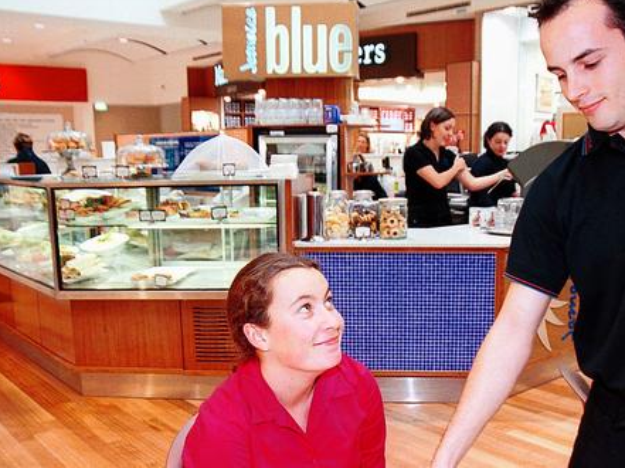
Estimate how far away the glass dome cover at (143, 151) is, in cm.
387.7
